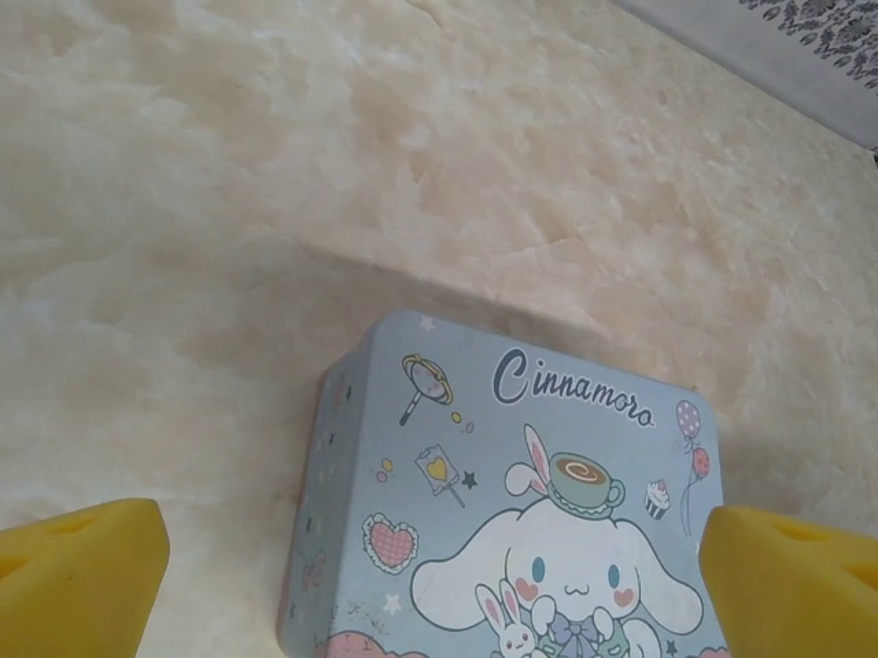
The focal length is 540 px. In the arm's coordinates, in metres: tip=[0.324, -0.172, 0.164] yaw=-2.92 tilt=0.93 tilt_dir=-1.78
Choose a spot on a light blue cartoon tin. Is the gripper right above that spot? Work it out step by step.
Light blue cartoon tin: at (511, 496)
Spot straight below the gripper: (252, 533)
Gap right in the image ≈ 0.072 m
Gap up in the image ≈ 0.014 m
Image right, in the arm's axes = (cos(yaw), sin(yaw)) = (cos(-2.92), sin(-2.92)) = (-0.976, -0.220)
Image up, in the arm's axes = (-sin(yaw), cos(yaw)) = (0.220, -0.976)
Move = gap right × image right + gap up × image up = 0.072 × (-0.976, -0.220) + 0.014 × (0.220, -0.976) = (-0.067, -0.030) m
Target = tip + move = (0.324, -0.172) + (-0.067, -0.030) = (0.257, -0.202) m
Distance to move = √((-0.067)² + (-0.030)²) = 0.073 m
Lined up (within 0.02 m)? 0.073 ≥ 0.02, so no
